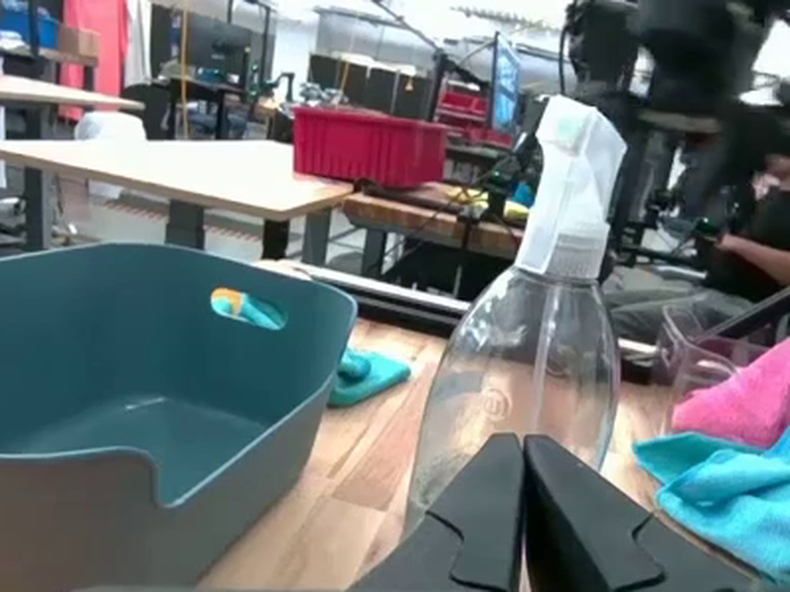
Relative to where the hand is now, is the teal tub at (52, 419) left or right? left
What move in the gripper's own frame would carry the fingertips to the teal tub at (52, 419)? left: 27.8 cm; down: 12.1 cm; forward: 27.1 cm
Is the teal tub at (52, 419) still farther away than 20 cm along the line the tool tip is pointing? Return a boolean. true
